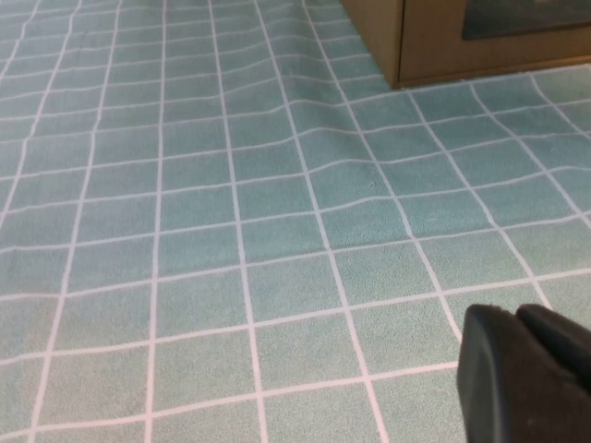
Operator: What depth would a depth sensor at the camera report for the spot at x=475, y=145?
A. 68.3 cm B. 37.0 cm
Robot: B
Operator: What depth does the camera see the spot at x=18, y=299 at?
A. 48.6 cm B. 131.5 cm C. 79.9 cm D. 29.5 cm
Robot: D
Operator: Depth of the spot at x=160, y=114 from the viewer?
A. 205.0 cm B. 93.7 cm C. 42.8 cm D. 19.6 cm
Robot: C
Operator: How far off is the spot at x=508, y=137 from whoever took this picture?
A. 18.1 cm B. 37.3 cm
Robot: B
Operator: I need to know: is the spot at x=395, y=287 nearer the camera than the spot at x=21, y=429 is?
A. Yes B. No
Robot: B
Operator: Guess how far the spot at x=494, y=120 is from the lens.
A. 66.1 cm B. 112.1 cm C. 38.9 cm D. 190.2 cm
Robot: C
